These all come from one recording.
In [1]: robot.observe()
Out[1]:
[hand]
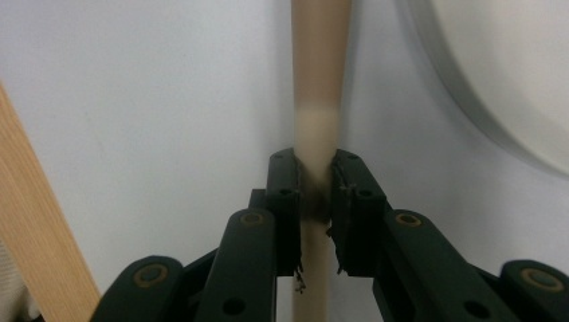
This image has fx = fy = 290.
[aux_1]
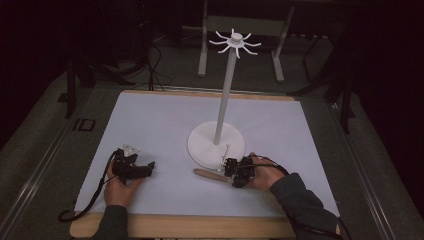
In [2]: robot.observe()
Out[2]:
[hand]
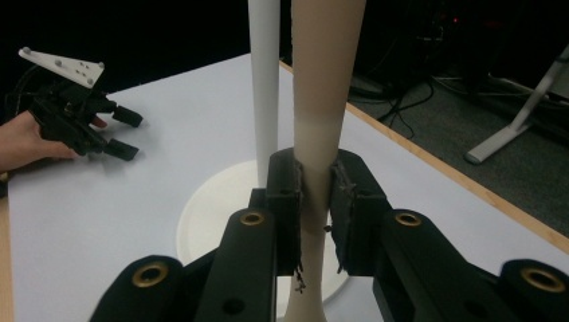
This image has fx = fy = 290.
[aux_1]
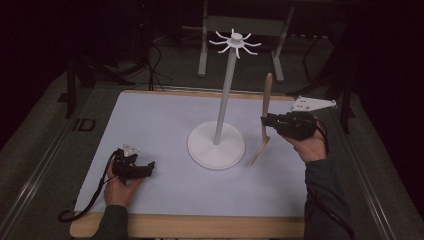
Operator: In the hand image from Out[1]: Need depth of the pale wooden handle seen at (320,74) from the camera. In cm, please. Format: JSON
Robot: {"estimate_cm": 7.5}
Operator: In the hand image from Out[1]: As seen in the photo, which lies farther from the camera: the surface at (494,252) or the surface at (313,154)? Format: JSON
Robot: {"estimate": "surface at (494,252)"}
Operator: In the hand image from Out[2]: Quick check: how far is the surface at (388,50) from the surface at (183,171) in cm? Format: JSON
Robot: {"estimate_cm": 152.2}
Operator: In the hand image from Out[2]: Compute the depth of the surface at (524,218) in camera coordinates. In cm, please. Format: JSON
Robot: {"estimate_cm": 37.1}
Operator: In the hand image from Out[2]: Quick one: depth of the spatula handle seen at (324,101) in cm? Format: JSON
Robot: {"estimate_cm": 7.7}
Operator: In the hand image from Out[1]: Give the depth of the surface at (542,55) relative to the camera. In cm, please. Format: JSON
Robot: {"estimate_cm": 9.7}
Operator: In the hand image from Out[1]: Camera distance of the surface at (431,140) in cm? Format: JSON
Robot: {"estimate_cm": 11.4}
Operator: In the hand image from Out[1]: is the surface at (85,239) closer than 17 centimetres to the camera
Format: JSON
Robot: {"estimate": true}
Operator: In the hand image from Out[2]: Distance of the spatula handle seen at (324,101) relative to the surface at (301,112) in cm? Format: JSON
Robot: {"estimate_cm": 0.8}
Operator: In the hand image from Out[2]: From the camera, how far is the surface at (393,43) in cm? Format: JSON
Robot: {"estimate_cm": 155.2}
